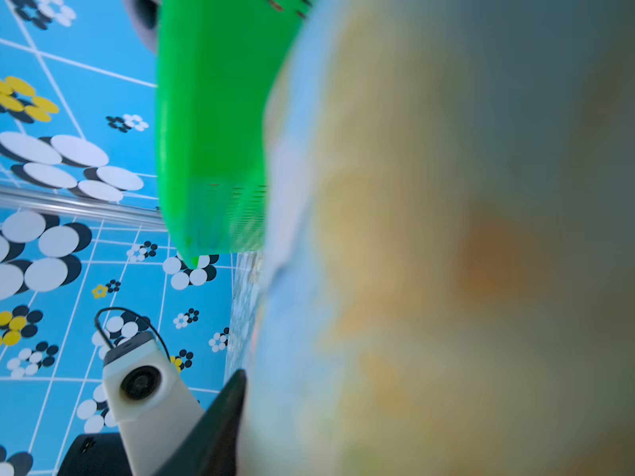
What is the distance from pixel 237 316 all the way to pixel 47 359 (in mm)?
443

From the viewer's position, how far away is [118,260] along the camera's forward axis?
2.291 ft

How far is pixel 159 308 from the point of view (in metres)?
0.703

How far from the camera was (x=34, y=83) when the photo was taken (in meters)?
0.380

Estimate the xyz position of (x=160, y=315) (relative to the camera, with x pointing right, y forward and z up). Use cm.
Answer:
(-42.1, 69.8, -19.2)

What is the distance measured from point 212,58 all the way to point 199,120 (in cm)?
2.0

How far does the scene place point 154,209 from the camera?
72.7cm

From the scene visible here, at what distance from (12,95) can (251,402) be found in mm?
618

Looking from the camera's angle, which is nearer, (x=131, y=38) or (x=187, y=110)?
(x=187, y=110)

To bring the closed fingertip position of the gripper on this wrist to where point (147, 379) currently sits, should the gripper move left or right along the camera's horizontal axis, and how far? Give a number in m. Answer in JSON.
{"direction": "left", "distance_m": 0.110}

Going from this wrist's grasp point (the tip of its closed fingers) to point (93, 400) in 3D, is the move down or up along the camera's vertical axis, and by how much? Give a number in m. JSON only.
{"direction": "down", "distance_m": 0.292}

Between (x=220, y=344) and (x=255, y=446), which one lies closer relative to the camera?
(x=255, y=446)

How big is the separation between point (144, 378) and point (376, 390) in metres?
0.183

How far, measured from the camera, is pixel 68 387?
0.576 meters

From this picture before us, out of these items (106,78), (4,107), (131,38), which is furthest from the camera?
(4,107)

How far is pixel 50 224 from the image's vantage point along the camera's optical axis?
2.137 ft

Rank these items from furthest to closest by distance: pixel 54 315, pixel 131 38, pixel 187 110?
pixel 54 315
pixel 131 38
pixel 187 110

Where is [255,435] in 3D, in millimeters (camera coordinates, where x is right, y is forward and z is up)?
(-15, 64, -44)

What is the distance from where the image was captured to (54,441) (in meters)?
0.541

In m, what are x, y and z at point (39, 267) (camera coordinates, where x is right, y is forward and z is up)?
(-0.672, 0.616, -0.066)

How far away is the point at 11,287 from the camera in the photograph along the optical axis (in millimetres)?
584

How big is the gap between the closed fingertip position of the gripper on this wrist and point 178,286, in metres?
0.759

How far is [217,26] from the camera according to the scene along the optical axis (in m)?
0.072

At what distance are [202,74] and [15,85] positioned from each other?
1.799 feet

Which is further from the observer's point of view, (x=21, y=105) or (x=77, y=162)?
(x=77, y=162)

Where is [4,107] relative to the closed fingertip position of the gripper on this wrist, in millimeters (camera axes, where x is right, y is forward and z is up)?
(-516, 320, 249)

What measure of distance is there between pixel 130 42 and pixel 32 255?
1.963 ft
